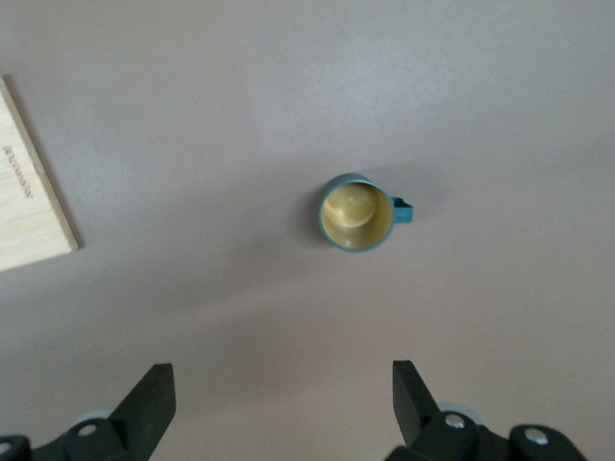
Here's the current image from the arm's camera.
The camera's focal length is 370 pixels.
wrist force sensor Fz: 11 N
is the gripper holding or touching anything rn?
No, nothing
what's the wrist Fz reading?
The wrist force sensor reads 11 N on Fz.
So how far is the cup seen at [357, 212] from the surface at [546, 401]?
Approx. 42.1 centimeters.
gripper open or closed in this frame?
Open
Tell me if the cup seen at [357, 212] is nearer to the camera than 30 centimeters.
No.
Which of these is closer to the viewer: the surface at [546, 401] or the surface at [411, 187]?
The surface at [411, 187].
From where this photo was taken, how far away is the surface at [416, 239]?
Approx. 50.3 centimeters.
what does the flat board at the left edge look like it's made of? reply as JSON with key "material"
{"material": "wood"}
